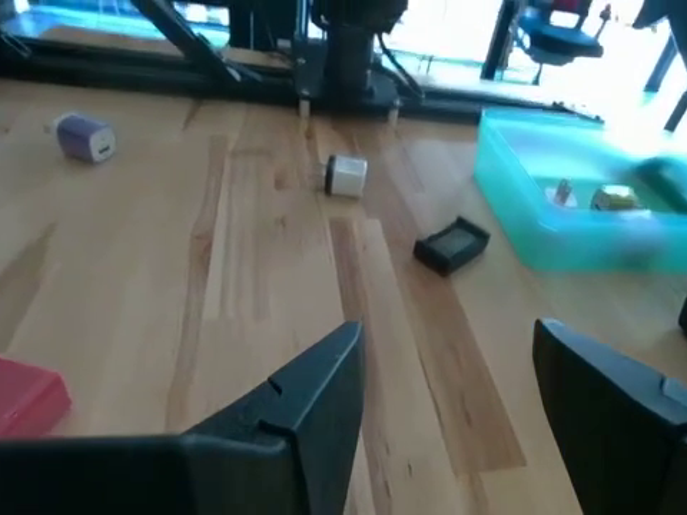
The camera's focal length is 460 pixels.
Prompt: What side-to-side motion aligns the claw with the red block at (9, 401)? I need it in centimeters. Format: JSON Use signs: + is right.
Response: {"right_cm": -18.7}

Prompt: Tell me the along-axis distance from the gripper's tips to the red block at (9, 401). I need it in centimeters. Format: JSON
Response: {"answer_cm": 6.8}

